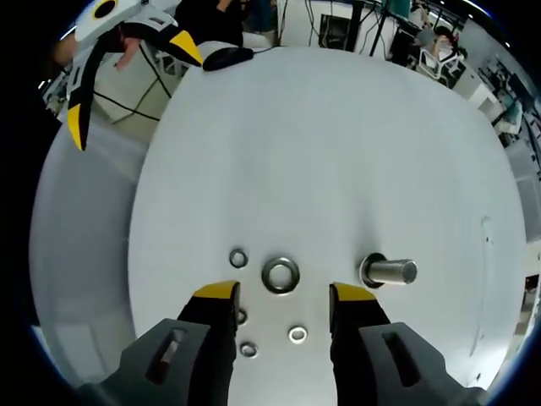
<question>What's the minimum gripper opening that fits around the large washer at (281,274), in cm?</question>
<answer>Roughly 3.5 centimeters.</answer>
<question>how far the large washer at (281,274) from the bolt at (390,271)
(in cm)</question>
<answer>Approximately 9.6 centimeters.</answer>
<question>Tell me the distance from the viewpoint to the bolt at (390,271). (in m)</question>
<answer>About 0.105 meters.</answer>
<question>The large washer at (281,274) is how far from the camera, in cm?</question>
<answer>15.8 centimeters or so.</answer>
